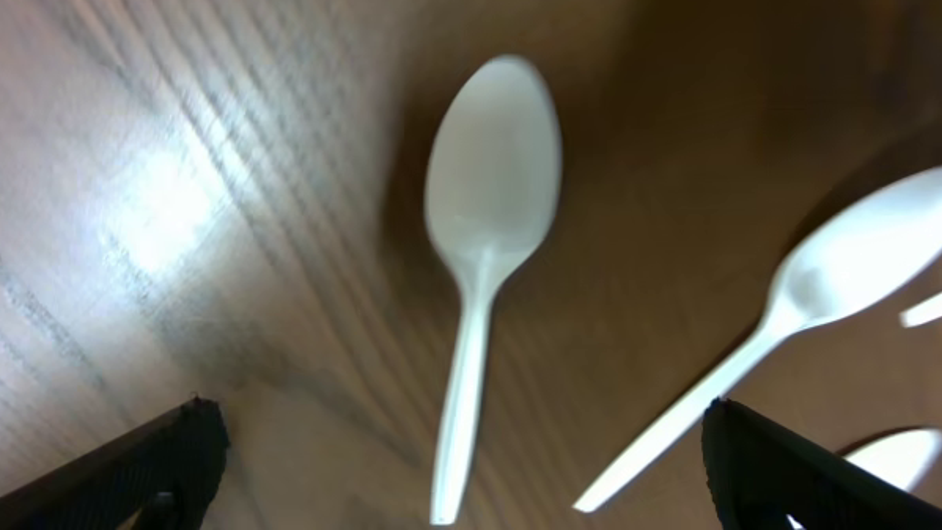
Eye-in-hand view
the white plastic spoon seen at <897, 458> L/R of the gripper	right
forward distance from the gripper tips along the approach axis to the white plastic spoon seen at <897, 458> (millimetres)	72
